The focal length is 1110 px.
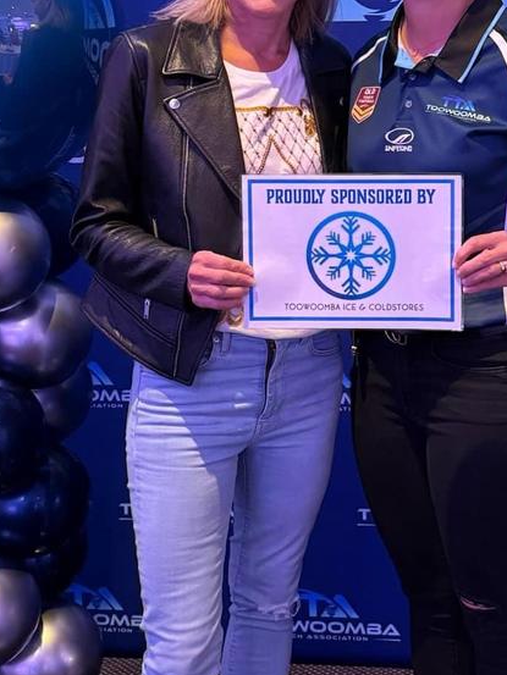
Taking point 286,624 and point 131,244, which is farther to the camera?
point 286,624

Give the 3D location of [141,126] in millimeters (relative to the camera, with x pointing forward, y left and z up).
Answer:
(1719, 170, 321)

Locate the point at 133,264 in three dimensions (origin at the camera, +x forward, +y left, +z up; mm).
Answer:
(1666, 176, 108)

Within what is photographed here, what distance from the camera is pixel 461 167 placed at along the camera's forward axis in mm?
1659

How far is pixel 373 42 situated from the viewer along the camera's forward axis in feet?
6.09

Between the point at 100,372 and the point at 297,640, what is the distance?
0.90 meters

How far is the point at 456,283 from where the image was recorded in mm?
1631

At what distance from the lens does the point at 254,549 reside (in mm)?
1949

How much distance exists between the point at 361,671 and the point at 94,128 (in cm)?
180

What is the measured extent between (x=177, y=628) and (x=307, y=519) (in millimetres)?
296

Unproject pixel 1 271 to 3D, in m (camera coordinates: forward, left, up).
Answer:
(1.98, 0.44, 0.11)

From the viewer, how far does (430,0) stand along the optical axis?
5.55ft

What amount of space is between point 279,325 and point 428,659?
0.81 m

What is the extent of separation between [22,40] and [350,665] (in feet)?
6.15

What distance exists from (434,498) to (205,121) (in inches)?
27.6

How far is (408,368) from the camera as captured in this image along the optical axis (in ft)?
5.86

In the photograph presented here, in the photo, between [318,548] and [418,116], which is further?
[318,548]

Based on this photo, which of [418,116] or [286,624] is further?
[286,624]

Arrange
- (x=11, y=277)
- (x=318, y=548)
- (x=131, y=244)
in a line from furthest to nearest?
(x=318, y=548) → (x=11, y=277) → (x=131, y=244)

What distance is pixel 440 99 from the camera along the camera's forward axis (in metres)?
1.68

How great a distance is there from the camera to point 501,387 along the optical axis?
171 cm

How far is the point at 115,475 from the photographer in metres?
2.99

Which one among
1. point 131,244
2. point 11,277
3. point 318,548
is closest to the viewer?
point 131,244
